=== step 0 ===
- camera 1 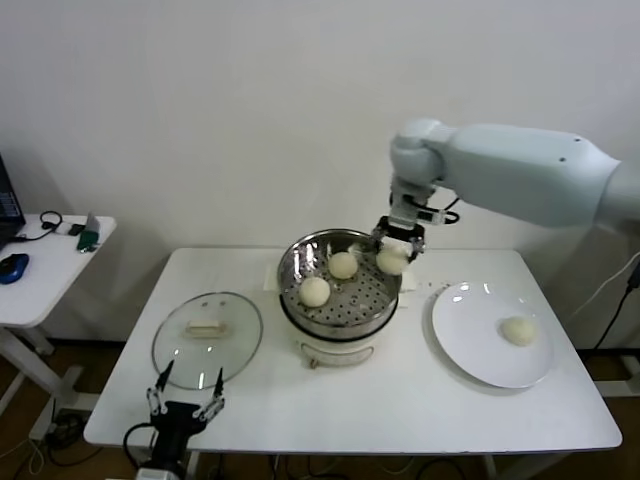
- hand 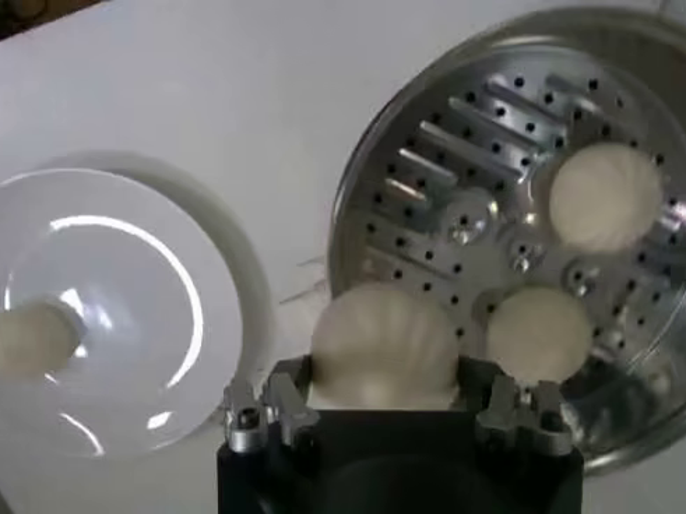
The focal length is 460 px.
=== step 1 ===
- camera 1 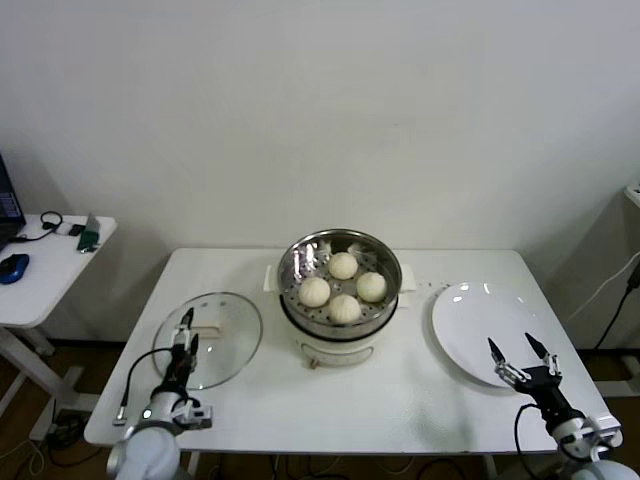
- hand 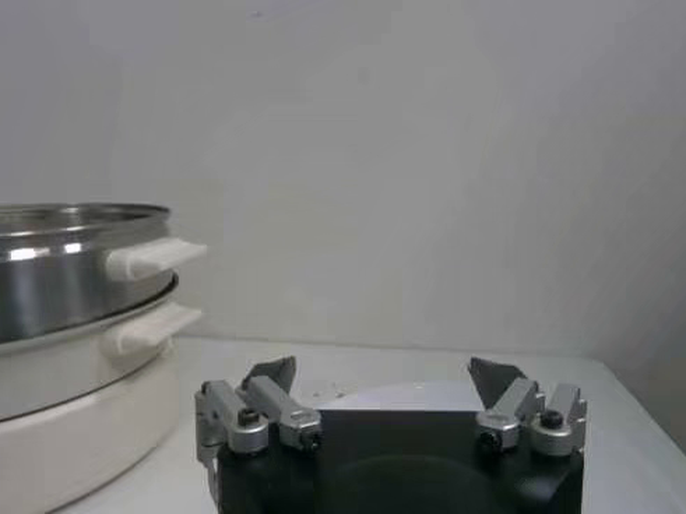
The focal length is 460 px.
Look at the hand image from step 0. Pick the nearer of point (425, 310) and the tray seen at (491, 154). point (425, 310)
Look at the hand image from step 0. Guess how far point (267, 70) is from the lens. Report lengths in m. 0.454 meters
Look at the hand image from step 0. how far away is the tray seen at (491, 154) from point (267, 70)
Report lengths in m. 0.245 meters
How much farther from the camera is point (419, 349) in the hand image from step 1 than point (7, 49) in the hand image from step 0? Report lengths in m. 0.210 meters
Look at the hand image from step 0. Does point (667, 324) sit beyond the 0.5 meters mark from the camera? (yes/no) no
